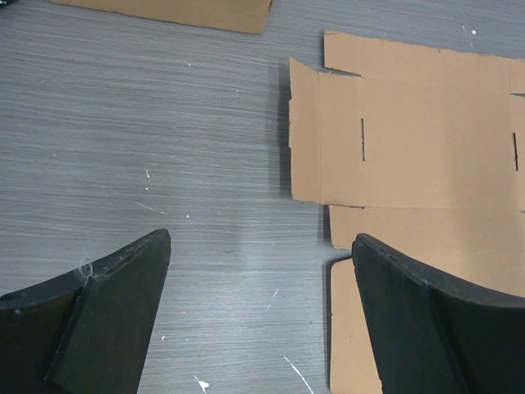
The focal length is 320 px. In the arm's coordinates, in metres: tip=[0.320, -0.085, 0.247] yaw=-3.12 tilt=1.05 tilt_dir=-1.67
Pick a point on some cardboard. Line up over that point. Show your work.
Cardboard: at (238, 16)
Spot straight below the gripper: (216, 241)
Gap right in the picture: about 0.014 m
Gap up in the picture: about 0.271 m
Picture right, in the arm's axes = (cos(yaw), sin(yaw)) = (cos(-3.12), sin(-3.12)) = (-1.000, -0.022)
Picture up, in the arm's axes = (-sin(yaw), cos(yaw)) = (0.022, -1.000)
Move = gap right * picture right + gap up * picture up = 0.014 * (-1.000, -0.022) + 0.271 * (0.022, -1.000) = (-0.008, -0.271) m
Goal = tip + move = (0.320, -0.085) + (-0.008, -0.271) = (0.312, -0.356) m
Length of the move = sqrt((-0.008)^2 + (-0.271)^2) = 0.271 m
Lined up before moving (within 0.02 m)? 0.271 >= 0.02, so no
